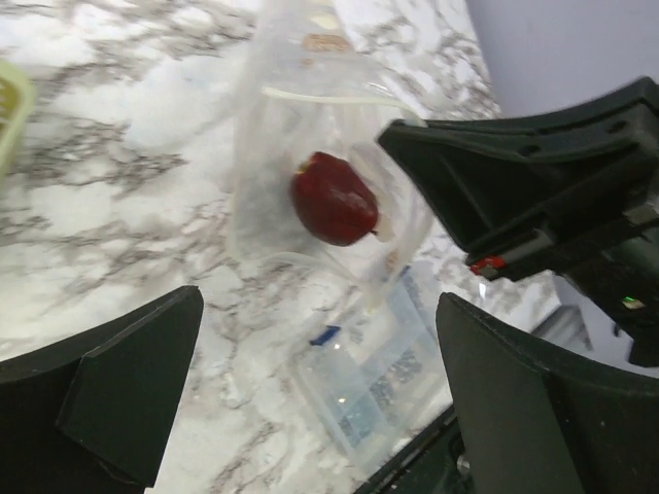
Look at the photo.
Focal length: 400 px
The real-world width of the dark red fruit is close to 82 mm.
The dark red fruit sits 341 mm from the camera.
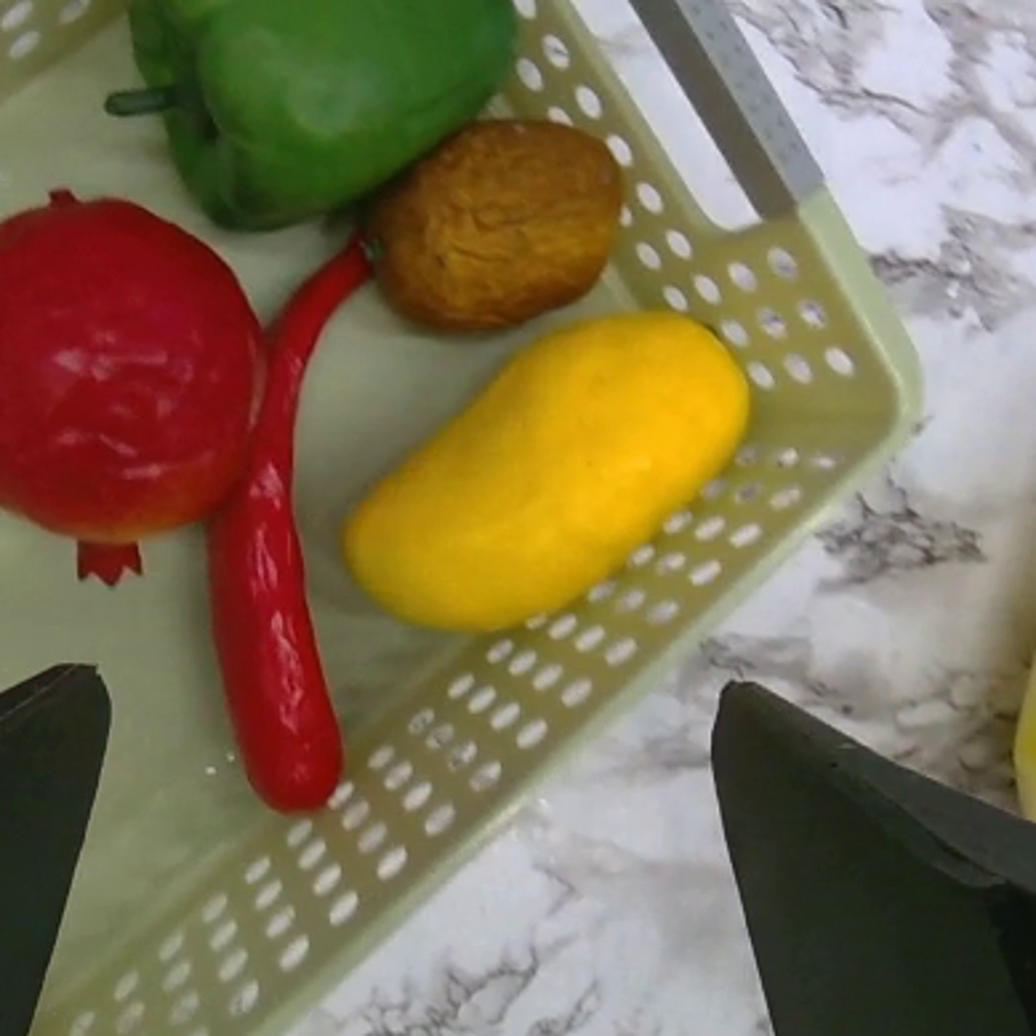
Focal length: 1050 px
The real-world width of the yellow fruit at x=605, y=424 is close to 57 mm.
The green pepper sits 213 mm from the camera.
